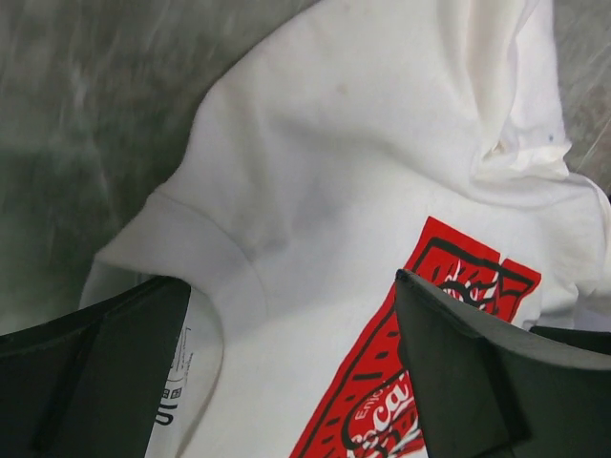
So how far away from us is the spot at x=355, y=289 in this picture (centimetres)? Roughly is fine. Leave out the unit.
21
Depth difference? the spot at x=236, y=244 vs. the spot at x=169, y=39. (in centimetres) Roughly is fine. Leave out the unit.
5
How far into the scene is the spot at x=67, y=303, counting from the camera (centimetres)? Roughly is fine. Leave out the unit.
13
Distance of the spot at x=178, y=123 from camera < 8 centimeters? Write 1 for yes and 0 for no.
0
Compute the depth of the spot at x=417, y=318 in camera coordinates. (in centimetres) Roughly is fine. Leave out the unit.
12
